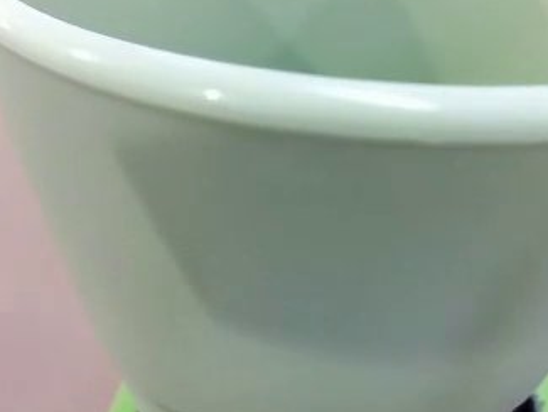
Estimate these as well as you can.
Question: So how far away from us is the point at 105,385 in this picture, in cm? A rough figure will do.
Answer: 19 cm from the camera.

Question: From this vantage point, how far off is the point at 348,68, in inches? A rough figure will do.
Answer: Maybe 5 in.

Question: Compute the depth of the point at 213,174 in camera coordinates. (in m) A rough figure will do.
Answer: About 0.05 m.

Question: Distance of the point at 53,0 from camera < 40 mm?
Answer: No.

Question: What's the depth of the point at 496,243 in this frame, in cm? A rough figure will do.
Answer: Around 5 cm.

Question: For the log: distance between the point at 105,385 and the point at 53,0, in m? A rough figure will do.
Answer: I get 0.14 m.

